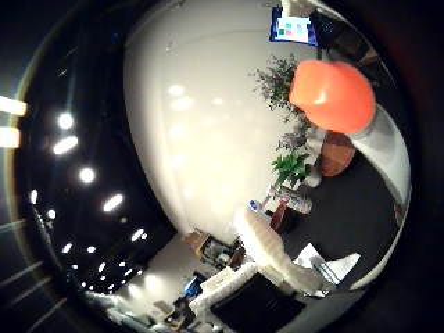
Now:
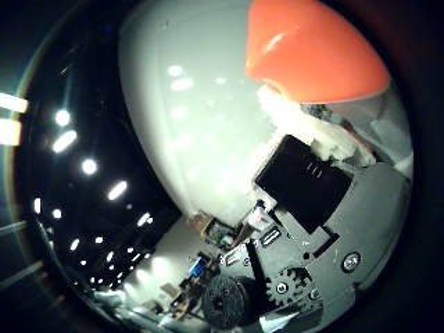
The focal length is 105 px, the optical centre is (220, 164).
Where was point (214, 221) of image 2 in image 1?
[210, 239]
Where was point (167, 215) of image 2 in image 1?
[161, 233]
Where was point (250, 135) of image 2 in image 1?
[244, 153]
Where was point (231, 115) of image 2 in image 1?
[227, 136]
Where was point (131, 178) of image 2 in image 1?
[127, 191]
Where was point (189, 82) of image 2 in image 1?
[190, 102]
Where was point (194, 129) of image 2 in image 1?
[193, 147]
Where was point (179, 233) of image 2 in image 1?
[174, 251]
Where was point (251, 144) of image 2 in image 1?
[246, 162]
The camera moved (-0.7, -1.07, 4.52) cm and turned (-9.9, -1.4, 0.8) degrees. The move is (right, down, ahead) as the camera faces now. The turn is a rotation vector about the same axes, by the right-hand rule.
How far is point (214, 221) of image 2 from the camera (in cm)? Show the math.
Match in image 1: (210, 239)
Lens distortion: too large to triangulate
Depth ≈ 241.0 cm
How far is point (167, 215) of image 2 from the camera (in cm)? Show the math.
Match in image 1: (161, 233)
Lens distortion: too large to triangulate
Depth ≈ 511.0 cm
